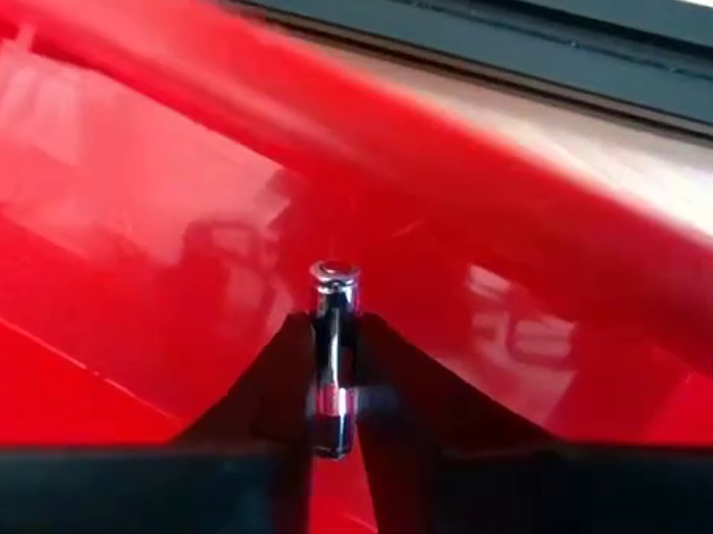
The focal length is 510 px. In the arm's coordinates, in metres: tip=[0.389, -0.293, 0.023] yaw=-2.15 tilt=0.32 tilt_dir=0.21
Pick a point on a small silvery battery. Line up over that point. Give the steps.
Small silvery battery: at (332, 354)
Where the gripper would land: (349, 314)
Offset right in the picture: about 0.001 m
Offset up in the picture: about 0.001 m
Picture right, in the arm's axes = (cos(yaw), sin(yaw)) = (cos(-2.15), sin(-2.15)) = (-0.547, -0.837)
Picture up, in the arm's axes = (-sin(yaw), cos(yaw)) = (0.837, -0.547)
Move = offset right * picture right + offset up * picture up = 0.001 * (-0.547, -0.837) + 0.001 * (0.837, -0.547) = (0.000, -0.001) m
Target = tip + move = (0.389, -0.293) + (0.000, -0.001) = (0.389, -0.294) m
Length of the move = sqrt(0.000^2 + (-0.001)^2) = 0.001 m
Lined up before the move (within 0.02 m)? 0.001 < 0.02, so yes
